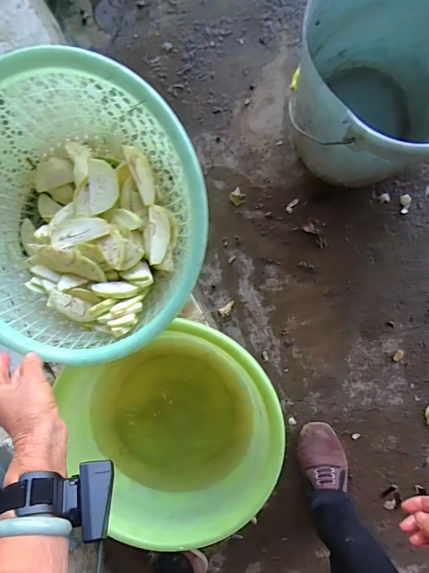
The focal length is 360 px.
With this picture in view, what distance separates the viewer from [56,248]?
18.03 inches

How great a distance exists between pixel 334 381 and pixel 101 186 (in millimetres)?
625

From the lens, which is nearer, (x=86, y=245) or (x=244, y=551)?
(x=86, y=245)

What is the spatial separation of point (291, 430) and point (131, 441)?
37.2cm

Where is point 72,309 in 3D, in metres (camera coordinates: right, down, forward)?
(-0.191, 0.034, 0.472)

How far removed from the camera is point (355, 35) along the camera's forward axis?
28.23 inches

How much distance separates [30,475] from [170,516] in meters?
0.371

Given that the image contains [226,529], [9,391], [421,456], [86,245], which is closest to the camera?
[9,391]

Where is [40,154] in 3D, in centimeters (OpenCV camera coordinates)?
(-23.8, -17.4, 51.1)

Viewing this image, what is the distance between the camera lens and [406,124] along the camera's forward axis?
31.34 inches

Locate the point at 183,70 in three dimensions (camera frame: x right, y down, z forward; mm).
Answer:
(-68, -447, 836)

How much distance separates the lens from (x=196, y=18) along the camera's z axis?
2.751 ft

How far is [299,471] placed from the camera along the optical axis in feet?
2.605

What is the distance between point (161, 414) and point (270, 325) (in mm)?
328

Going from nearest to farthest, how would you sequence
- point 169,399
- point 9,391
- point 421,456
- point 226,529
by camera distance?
point 9,391, point 226,529, point 169,399, point 421,456

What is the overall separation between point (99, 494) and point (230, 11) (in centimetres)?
92.2

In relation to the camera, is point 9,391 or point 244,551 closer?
point 9,391

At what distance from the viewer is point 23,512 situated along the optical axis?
0.874 feet

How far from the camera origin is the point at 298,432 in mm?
785

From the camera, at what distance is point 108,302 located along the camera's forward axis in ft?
1.494

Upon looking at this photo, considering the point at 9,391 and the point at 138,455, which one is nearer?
the point at 9,391

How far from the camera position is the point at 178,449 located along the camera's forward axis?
0.624 metres

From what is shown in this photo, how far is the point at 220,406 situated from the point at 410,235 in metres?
0.536
